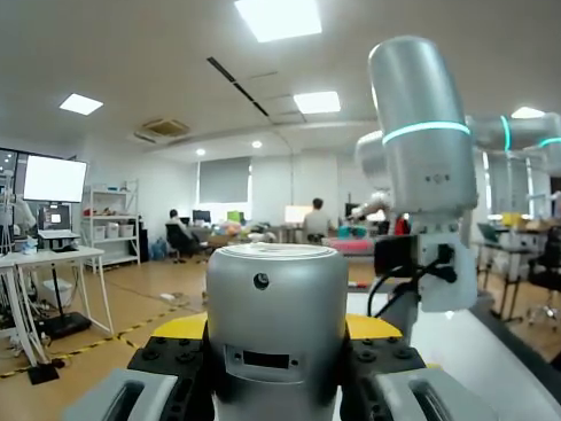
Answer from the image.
Compare the spot at (121, 322) with the spot at (133, 242): which one is closer to the camera?
=> The spot at (121, 322) is closer.
Compare the spot at (304, 149) with the spot at (179, 43): which one is closer to the camera?
=> The spot at (179, 43) is closer.
Compare the spot at (446, 274) with the spot at (154, 46): which one is closer to the camera?
=> The spot at (446, 274) is closer.
Depth of the spot at (317, 234) from the viewer?
=> Around 436 cm.
Give the 3D distance separating the spot at (446, 274) and the spot at (317, 234).
=> 425 cm or so.
